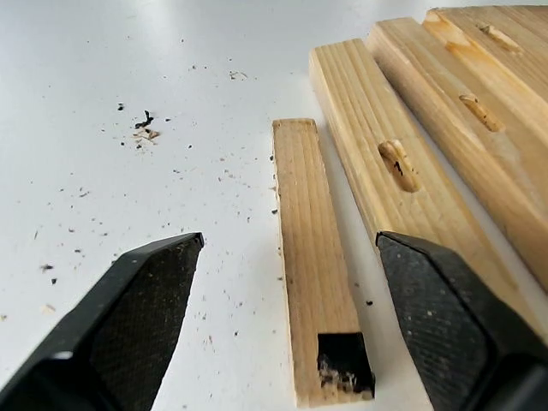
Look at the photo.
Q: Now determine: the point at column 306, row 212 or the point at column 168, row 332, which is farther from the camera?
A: The point at column 306, row 212
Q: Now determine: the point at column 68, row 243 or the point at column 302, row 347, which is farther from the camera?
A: The point at column 68, row 243
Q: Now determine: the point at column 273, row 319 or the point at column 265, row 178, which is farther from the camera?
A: The point at column 265, row 178
